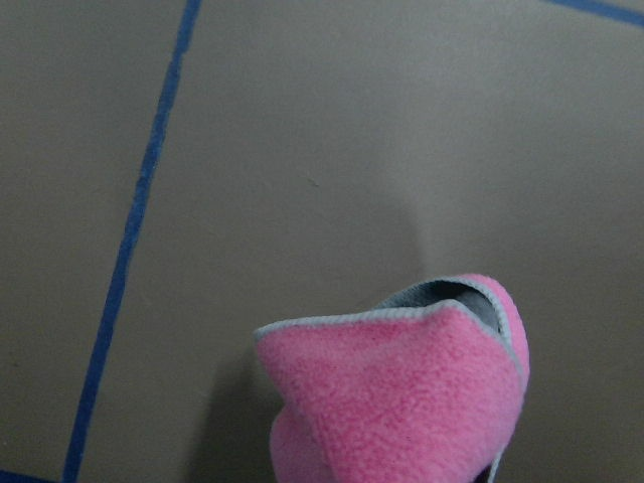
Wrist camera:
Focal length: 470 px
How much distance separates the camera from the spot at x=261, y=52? Looks like 0.314 m.
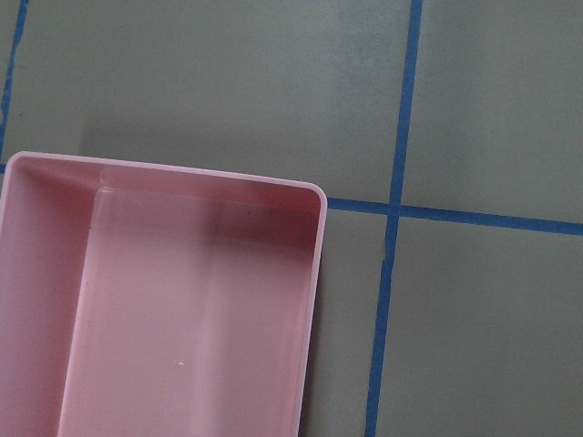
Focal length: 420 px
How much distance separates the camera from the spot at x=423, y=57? Looks like 0.391 m.
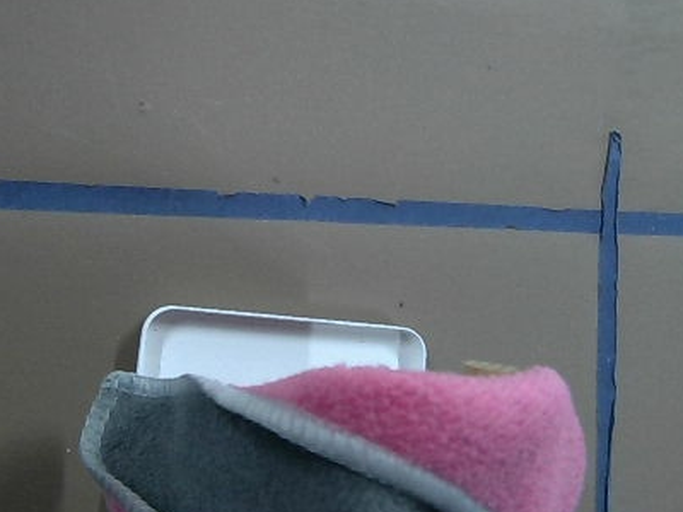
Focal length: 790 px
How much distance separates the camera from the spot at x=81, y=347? Looks like 0.269 m.
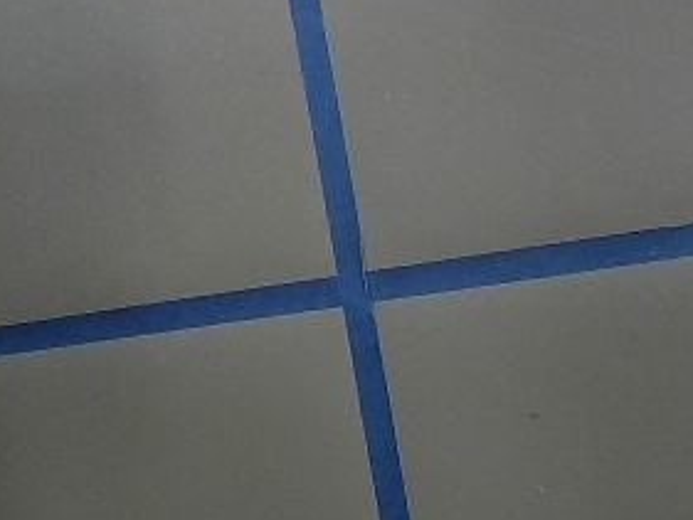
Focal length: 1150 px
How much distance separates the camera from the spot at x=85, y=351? Looks like 0.388 m.
